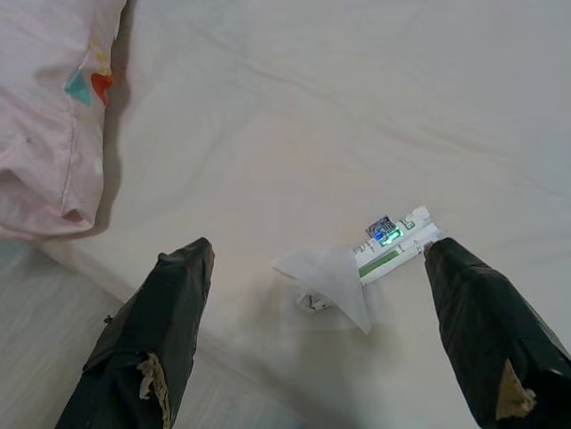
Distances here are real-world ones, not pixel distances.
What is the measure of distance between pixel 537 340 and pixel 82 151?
40.0 centimetres

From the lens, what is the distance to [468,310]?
0.260 ft

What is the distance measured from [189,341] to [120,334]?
0.76 inches

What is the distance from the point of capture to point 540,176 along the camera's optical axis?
1.155ft

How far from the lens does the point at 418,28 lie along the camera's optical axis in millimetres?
472

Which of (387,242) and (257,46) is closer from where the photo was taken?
(387,242)

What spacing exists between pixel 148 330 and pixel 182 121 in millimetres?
403

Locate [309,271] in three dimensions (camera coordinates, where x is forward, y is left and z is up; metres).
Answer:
(0.330, -0.021, -0.056)

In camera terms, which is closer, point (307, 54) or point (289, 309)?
point (289, 309)

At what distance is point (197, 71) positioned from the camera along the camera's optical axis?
0.469m

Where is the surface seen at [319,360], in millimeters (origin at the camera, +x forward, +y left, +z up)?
(299, -28, -126)

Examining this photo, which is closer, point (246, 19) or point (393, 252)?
point (393, 252)

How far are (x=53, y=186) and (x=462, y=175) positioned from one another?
1.304 ft

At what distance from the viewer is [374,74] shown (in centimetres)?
44.1

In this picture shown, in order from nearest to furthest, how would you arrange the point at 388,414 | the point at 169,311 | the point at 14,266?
the point at 169,311 → the point at 388,414 → the point at 14,266

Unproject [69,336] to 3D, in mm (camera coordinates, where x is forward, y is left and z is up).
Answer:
(861, 525, -305)

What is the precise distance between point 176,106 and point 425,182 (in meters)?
0.306

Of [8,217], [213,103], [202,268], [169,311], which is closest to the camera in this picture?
[169,311]

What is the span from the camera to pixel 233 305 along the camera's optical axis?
330 mm

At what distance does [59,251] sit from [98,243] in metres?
0.060

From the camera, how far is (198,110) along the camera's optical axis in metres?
0.440

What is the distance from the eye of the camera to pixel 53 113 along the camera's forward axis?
341mm

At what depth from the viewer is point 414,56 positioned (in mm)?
448
